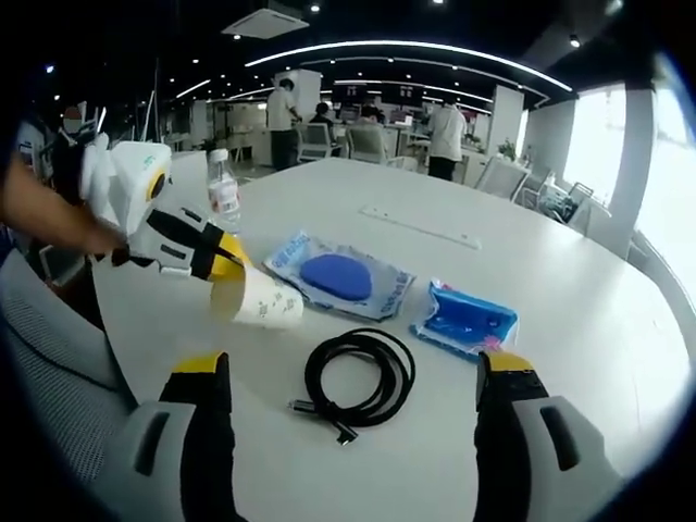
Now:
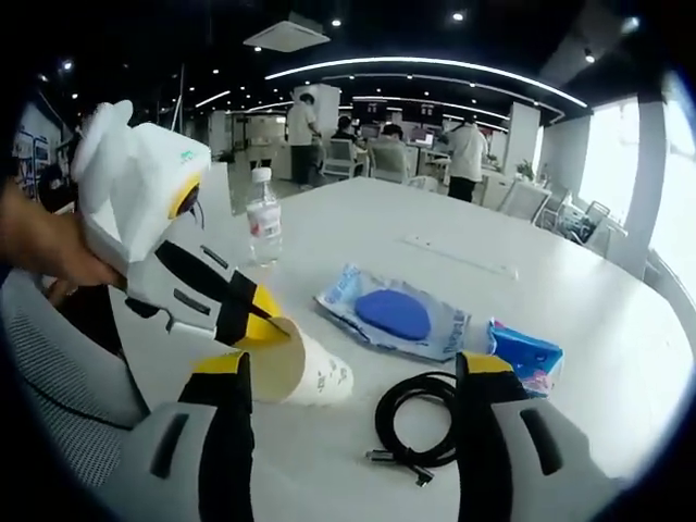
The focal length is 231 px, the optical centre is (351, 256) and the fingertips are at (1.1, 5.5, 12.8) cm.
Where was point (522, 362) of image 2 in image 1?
[471, 326]
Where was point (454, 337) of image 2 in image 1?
[392, 297]
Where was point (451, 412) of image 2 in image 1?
[383, 371]
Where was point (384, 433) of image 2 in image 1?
[311, 385]
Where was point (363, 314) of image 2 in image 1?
[307, 277]
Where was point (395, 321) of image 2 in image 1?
[336, 282]
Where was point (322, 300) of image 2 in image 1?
[269, 264]
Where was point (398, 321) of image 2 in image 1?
[339, 282]
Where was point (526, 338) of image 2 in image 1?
[476, 301]
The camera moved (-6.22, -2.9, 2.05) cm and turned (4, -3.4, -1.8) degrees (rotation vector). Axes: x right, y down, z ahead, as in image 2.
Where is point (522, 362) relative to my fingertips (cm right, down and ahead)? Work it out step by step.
Match in image 1: (471, 326)
Lens distortion: too large to triangulate
Depth ≈ 21.7 cm
Right of the camera ≈ 22.4 cm
Down from the camera ≈ 13.9 cm
From the fingertips = (right, down, depth) - fingertips = (22.4, 13.9, 21.7) - (1.1, 5.5, 12.8) = (21.3, 8.4, 8.9) cm
Would the fingertips close on that exact spot? no
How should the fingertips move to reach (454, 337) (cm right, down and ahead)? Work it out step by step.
Match in image 1: (392, 297)
Lens distortion: too large to triangulate
Depth ≈ 26.4 cm
Right of the camera ≈ 13.2 cm
Down from the camera ≈ 10.4 cm
From the fingertips = (right, down, depth) - fingertips = (13.2, 10.4, 26.4) - (1.1, 5.5, 12.8) = (12.1, 4.9, 13.6) cm
Would the fingertips close on that exact spot? no
